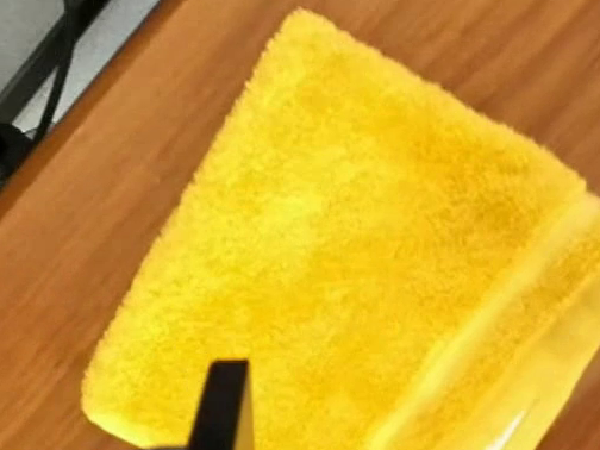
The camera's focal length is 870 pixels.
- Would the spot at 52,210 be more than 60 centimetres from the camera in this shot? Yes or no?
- No.
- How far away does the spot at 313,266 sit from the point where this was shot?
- 33.5 centimetres.
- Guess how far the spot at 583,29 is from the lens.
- 33.3 centimetres.
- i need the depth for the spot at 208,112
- 34.3 centimetres.
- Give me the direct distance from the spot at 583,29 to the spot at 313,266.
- 13.7 centimetres.
